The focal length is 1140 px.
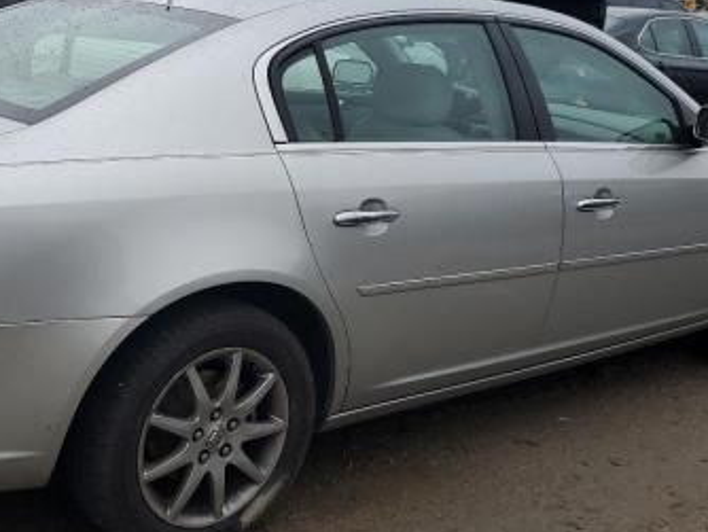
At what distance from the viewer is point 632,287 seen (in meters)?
4.21

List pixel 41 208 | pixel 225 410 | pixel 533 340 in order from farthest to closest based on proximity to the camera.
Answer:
pixel 533 340
pixel 225 410
pixel 41 208

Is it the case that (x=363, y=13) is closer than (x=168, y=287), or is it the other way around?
(x=168, y=287)

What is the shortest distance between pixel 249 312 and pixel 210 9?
3.32 ft

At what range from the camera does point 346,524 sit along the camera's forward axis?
3.42 m

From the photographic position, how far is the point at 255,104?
10.1 ft

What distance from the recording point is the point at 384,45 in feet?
11.6

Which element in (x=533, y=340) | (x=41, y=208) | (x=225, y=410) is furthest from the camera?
(x=533, y=340)

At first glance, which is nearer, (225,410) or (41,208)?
(41,208)

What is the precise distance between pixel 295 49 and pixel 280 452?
1141mm

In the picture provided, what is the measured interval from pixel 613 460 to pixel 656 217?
2.91 feet

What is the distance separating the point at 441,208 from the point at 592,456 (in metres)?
1.20

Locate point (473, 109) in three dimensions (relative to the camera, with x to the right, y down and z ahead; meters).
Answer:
(0.39, -0.51, 3.73)

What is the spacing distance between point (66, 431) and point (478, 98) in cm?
178

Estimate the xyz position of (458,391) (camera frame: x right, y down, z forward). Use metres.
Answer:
(0.34, 0.41, 3.76)

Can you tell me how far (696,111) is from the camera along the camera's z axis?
4.55 m

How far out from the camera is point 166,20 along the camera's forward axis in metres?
3.38

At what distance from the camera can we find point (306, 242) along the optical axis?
10.1ft

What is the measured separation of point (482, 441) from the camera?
4.11m

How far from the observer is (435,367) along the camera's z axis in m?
3.60

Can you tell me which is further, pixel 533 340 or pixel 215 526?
pixel 533 340

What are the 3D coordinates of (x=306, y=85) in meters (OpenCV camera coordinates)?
(-0.14, -0.51, 3.25)

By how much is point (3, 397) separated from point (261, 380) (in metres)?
0.75
